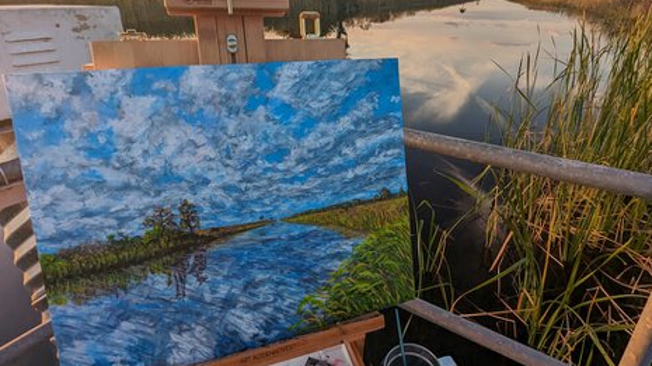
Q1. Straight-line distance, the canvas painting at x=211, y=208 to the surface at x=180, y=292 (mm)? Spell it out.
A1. One hundred forty-one millimetres.

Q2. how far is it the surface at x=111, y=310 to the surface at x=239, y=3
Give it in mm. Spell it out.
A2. Five hundred three millimetres.

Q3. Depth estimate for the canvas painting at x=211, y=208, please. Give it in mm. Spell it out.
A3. Six hundred sixty-three millimetres.

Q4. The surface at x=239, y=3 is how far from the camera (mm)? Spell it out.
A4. Six hundred fifty-six millimetres.

